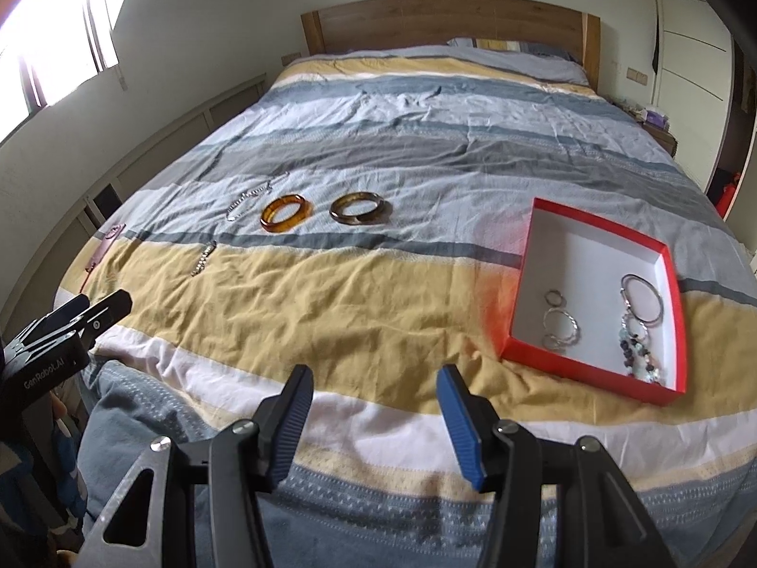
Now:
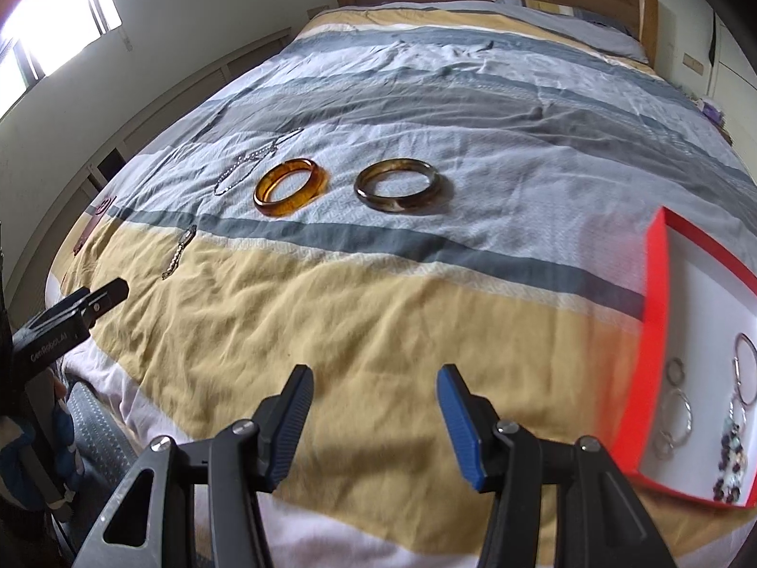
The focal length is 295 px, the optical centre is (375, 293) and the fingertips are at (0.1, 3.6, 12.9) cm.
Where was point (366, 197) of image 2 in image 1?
[337, 217]
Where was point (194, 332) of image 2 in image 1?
[229, 298]
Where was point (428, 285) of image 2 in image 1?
[374, 260]
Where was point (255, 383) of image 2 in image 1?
[275, 317]
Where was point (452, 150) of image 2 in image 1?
[394, 183]
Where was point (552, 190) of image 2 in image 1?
[460, 202]
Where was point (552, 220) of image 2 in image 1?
[456, 220]
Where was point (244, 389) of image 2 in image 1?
[267, 322]
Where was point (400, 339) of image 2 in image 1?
[359, 286]
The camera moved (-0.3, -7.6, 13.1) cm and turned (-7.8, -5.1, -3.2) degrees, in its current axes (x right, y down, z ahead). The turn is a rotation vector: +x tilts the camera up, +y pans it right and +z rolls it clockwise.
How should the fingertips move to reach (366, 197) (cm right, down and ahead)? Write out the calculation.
Match in image 1: (337, 217)
Lens distortion: too large to triangulate
Estimated depth ~ 24.0 cm
Right of the camera ~ -0.8 cm
Down from the camera ~ -8.1 cm
Offset = (right, down, depth) - fingertips = (-0.8, -8.1, 24.0) - (0.1, 3.6, 12.9) = (-0.9, -11.7, 11.1) cm
Between the fingers? no
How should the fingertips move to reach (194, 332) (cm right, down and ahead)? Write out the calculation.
Match in image 1: (229, 298)
Lens distortion: too large to triangulate
Estimated depth ~ 19.3 cm
Right of the camera ~ -13.9 cm
Down from the camera ~ 3.0 cm
Offset = (right, down, depth) - fingertips = (-13.9, 3.0, 19.3) - (0.1, 3.6, 12.9) = (-14.0, -0.6, 6.4) cm
Between the fingers? no
